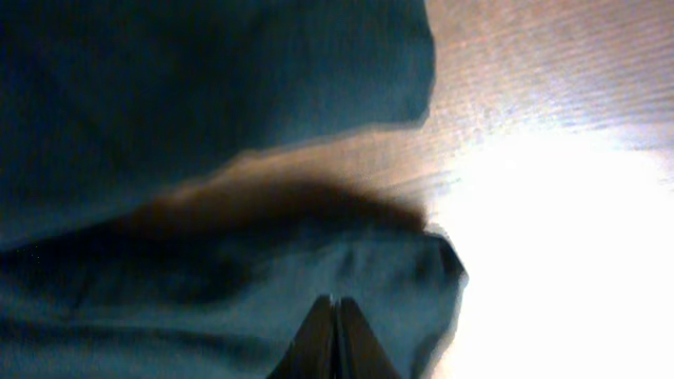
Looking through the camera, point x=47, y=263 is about 16.8cm away.
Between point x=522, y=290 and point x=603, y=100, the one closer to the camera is point x=603, y=100.
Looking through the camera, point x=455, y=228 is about 15.4cm away.
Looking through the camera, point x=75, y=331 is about 17.8cm away.
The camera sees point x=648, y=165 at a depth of 13.7cm.
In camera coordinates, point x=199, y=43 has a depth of 13.7cm.
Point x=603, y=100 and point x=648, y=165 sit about 3.5cm from each other.
